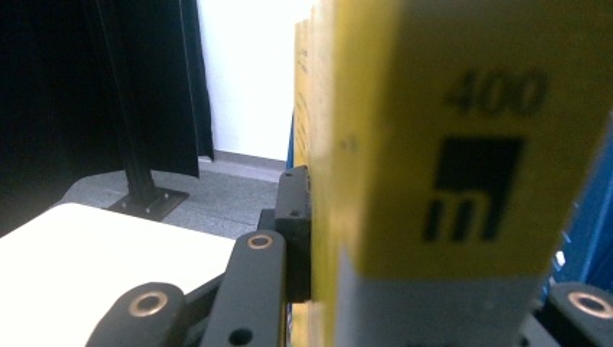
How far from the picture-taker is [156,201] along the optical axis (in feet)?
5.46

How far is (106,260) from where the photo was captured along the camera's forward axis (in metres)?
0.43

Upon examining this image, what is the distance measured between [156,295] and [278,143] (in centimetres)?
183.9

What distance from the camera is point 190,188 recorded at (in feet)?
5.97

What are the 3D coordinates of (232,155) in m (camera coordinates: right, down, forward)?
(-0.478, -0.114, 2.035)

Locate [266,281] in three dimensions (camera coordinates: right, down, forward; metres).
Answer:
(-0.009, 0.024, 0.068)

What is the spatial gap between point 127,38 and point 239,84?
2.097 ft

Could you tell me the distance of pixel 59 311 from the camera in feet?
1.17

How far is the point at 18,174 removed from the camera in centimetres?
116.4

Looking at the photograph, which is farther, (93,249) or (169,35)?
(169,35)

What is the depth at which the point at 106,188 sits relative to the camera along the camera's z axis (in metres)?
1.76

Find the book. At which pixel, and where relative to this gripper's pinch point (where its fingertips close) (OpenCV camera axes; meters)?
(435,165), offset (0.006, -0.007, -0.076)

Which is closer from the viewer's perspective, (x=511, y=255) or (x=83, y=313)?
(x=511, y=255)

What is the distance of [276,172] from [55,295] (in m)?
1.60

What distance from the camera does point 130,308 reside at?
62 mm

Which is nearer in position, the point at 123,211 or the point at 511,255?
the point at 511,255

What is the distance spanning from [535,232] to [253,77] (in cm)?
181.2

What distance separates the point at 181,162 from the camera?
4.836 feet
